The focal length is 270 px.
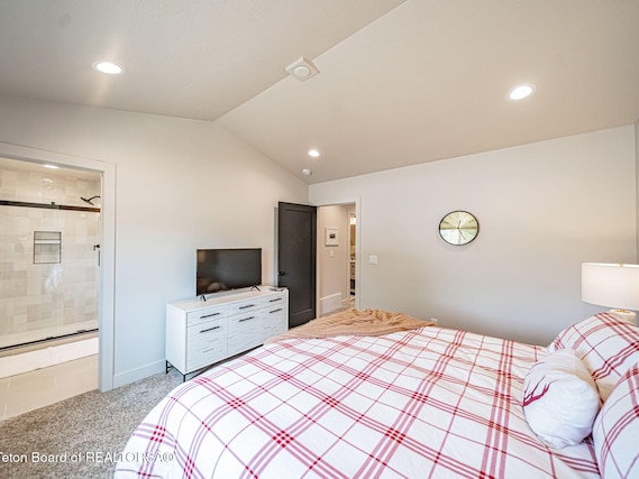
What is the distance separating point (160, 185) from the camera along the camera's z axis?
270cm

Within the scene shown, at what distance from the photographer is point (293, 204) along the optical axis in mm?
4084

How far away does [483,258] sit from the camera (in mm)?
3034

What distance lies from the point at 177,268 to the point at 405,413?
2.63 metres

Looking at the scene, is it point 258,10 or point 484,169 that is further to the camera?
point 484,169

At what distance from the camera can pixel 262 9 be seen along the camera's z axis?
1472 millimetres

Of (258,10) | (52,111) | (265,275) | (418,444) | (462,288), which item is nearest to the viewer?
(418,444)

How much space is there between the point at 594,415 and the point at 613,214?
241cm

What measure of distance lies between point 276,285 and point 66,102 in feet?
9.84

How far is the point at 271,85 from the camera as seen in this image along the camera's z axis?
240 centimetres

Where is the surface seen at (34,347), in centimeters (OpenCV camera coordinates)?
(-356, 135, 316)

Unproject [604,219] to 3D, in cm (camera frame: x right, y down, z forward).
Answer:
(254, -18, 249)

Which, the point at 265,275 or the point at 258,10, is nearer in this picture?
the point at 258,10

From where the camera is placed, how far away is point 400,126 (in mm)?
2771

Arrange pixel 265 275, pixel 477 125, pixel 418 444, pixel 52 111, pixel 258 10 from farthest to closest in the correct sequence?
pixel 265 275
pixel 477 125
pixel 52 111
pixel 258 10
pixel 418 444

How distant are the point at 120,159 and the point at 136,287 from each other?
124 cm

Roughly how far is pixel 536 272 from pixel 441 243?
0.92 metres

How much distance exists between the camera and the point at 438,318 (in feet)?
10.9

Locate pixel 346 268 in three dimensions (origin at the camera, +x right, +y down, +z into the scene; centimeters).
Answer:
(57, 64, 581)

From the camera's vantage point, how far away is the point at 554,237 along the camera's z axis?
268 centimetres

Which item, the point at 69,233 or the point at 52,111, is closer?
the point at 52,111

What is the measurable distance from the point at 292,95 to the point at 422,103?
3.91 ft

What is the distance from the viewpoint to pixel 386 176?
374 cm
